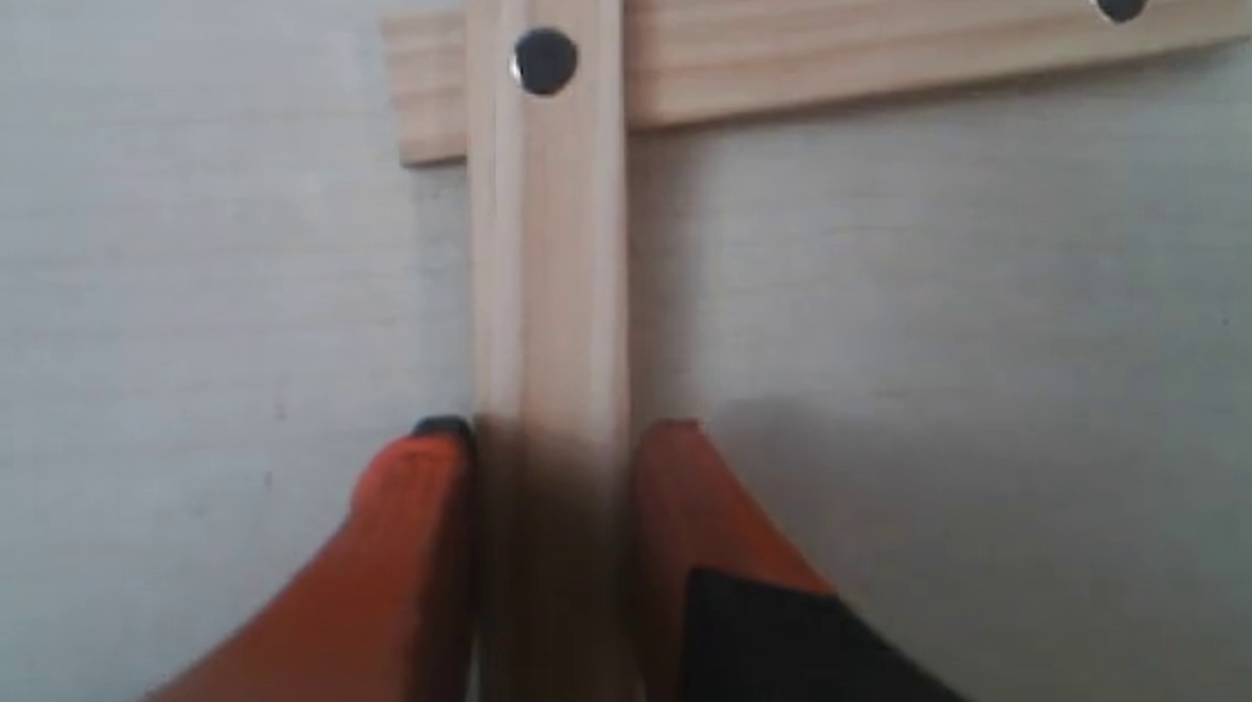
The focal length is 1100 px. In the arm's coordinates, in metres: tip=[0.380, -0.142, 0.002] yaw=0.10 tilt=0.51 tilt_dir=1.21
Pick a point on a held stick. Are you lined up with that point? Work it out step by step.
Held stick: pixel (548, 368)
Spot straight below the gripper: (547, 489)
Gap right in the image ≈ -0.004 m
Gap up in the image ≈ 0.016 m
Image right, in the arm's axes = (cos(yaw), sin(yaw)) = (cos(0.10), sin(0.10)) = (0.995, 0.100)
Image up, in the arm's axes = (-sin(yaw), cos(yaw)) = (-0.100, 0.995)
Move = gap right · image right + gap up · image up = -0.004 · (0.995, 0.100) + 0.016 · (-0.100, 0.995) = (-0.006, 0.016) m
New position = tip + move = (0.380, -0.142) + (-0.006, 0.016) = (0.374, -0.126) m
Distance to move = √((-0.006)² + 0.016²) = 0.017 m
Lined up (within 0.02 m)? 0.017 < 0.02, so yes
